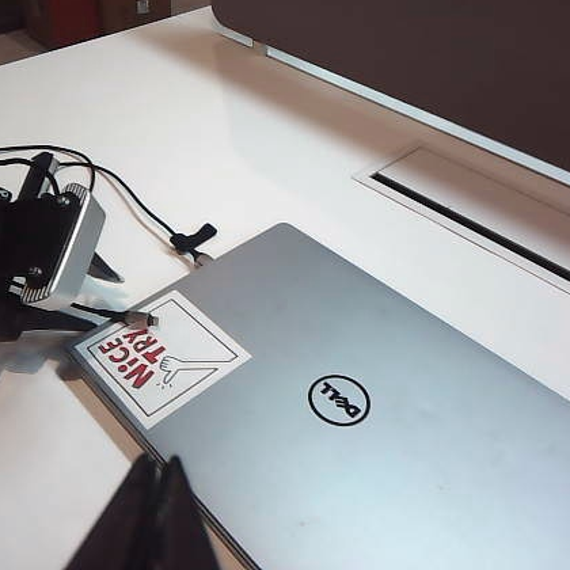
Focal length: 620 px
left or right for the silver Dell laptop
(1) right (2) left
1
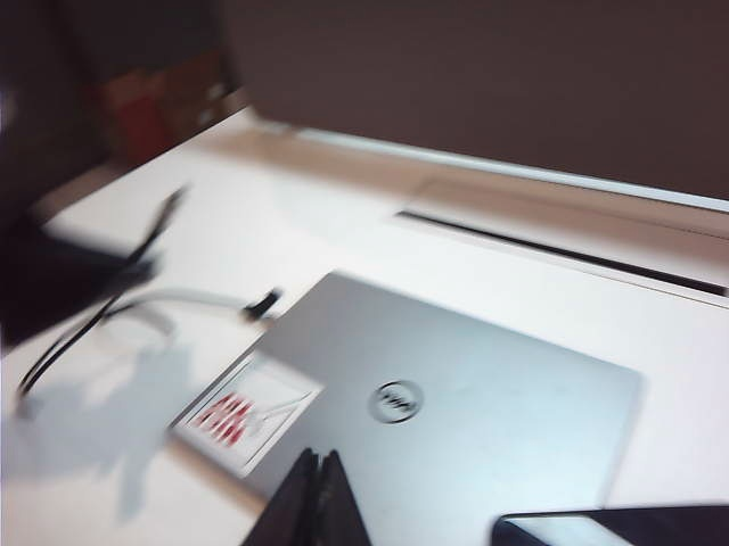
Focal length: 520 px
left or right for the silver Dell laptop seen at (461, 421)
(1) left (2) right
2
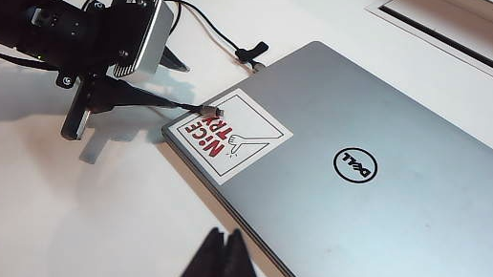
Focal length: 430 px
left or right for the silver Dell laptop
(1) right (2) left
1
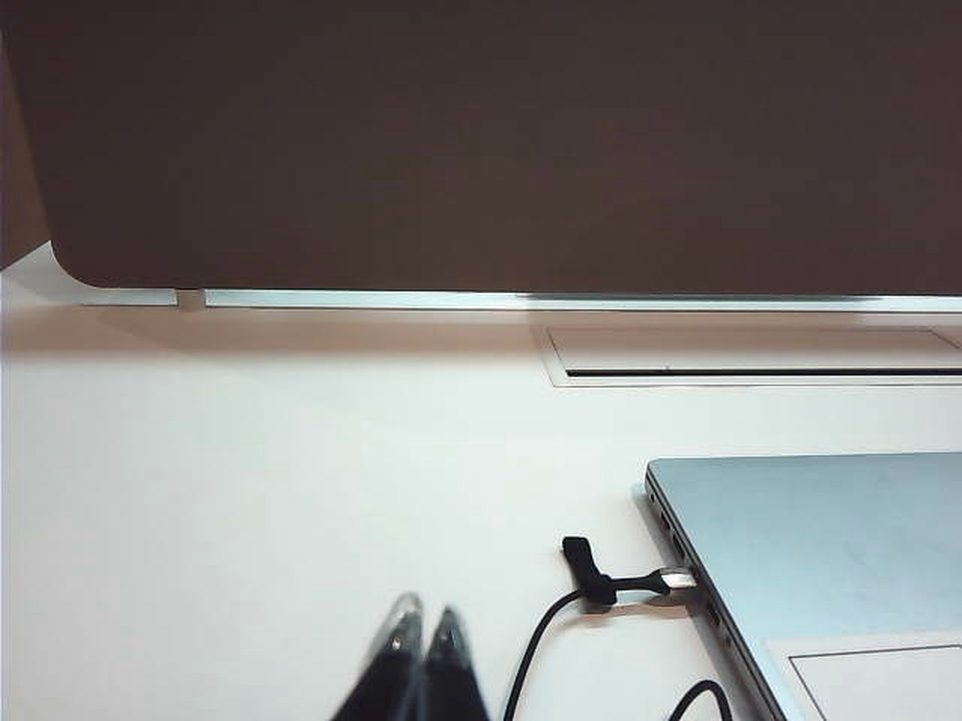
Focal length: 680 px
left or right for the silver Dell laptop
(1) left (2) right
2
